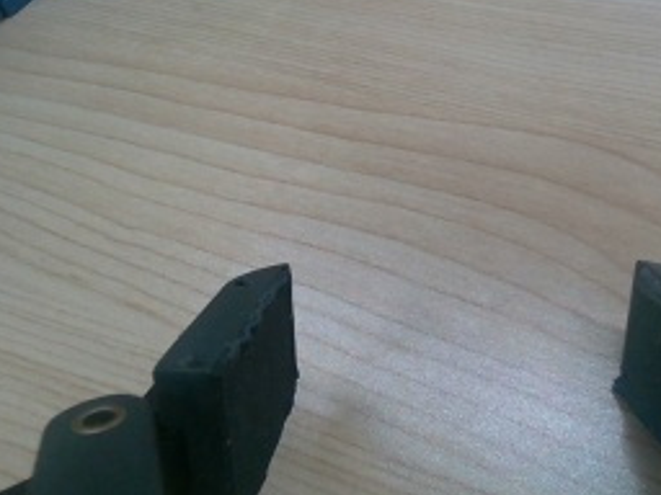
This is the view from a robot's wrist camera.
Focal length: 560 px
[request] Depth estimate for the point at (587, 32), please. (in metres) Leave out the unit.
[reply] 0.154
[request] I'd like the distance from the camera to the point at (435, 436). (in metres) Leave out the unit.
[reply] 0.103
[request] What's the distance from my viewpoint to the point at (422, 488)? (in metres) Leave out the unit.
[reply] 0.099
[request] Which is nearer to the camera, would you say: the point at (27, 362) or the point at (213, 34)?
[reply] point at (27, 362)
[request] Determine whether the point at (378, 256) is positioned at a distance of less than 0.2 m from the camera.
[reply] Yes.
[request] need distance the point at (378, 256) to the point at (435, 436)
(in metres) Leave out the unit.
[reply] 0.045
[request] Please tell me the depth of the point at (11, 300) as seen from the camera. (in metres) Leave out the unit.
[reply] 0.158
